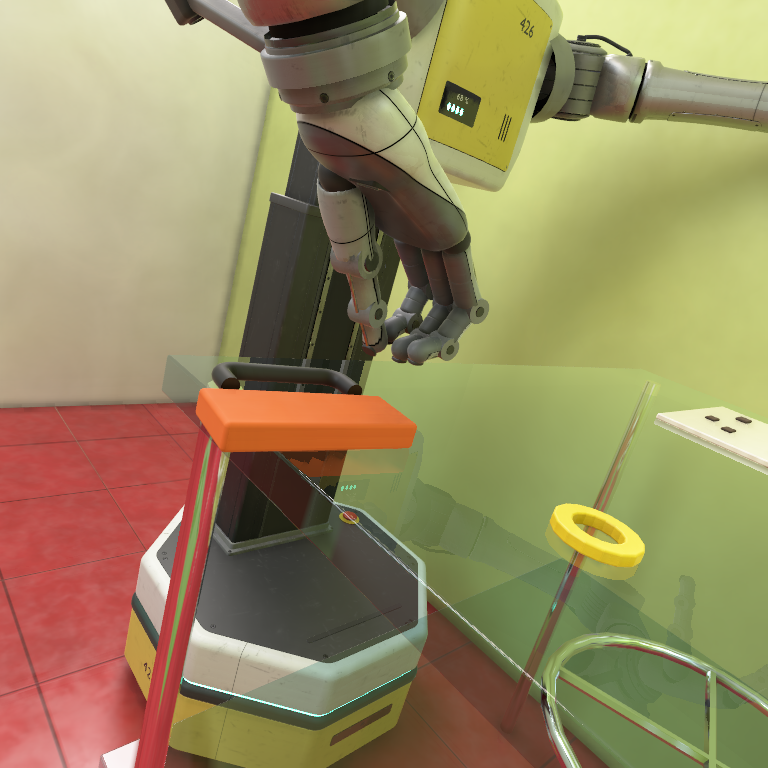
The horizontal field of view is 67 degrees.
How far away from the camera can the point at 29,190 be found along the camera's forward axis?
170.4 cm

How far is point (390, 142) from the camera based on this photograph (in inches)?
9.93

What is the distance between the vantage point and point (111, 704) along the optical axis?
1.013m

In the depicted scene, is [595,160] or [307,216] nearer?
[307,216]

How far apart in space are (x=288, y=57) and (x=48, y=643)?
4.018ft

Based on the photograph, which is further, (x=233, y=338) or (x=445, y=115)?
(x=233, y=338)

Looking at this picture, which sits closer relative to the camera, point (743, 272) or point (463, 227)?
point (463, 227)

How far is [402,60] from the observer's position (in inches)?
9.74

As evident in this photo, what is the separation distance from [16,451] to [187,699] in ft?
3.691

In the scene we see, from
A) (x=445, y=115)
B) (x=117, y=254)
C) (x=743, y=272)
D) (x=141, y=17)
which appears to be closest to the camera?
(x=445, y=115)

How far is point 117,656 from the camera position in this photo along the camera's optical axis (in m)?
1.109

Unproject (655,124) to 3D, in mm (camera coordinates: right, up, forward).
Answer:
(519, 496, 1100)

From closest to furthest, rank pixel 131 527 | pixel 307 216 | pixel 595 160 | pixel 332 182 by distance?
pixel 332 182 → pixel 307 216 → pixel 595 160 → pixel 131 527

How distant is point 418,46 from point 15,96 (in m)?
1.435

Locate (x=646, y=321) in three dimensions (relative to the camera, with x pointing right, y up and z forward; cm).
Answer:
(50.9, 12.1, 111.4)

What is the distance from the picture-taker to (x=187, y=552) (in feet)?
1.477

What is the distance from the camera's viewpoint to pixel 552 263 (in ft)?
4.127

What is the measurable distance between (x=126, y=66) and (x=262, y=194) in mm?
559

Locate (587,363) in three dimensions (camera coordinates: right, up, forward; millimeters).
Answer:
(425, 43, 1201)

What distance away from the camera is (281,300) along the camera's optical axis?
960 millimetres

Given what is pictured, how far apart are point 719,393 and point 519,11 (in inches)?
27.92

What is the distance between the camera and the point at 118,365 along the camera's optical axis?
2083mm

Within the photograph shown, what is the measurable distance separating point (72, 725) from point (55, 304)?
134.7 cm
